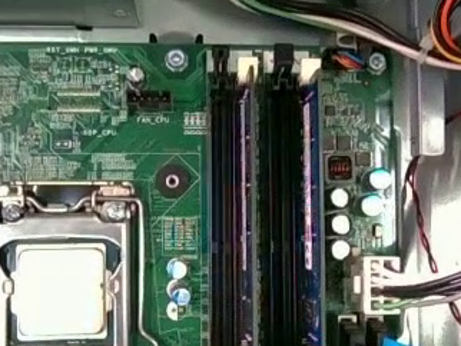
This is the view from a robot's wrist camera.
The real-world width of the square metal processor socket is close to 3.1 cm.
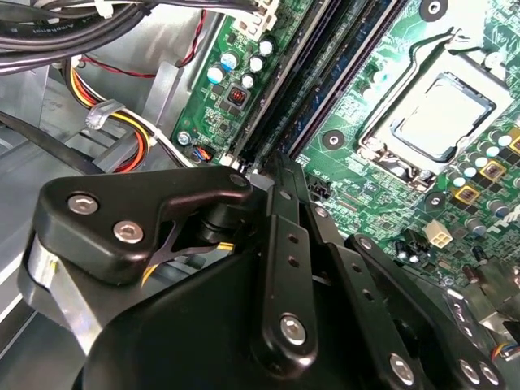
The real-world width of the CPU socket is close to 5.2 cm.
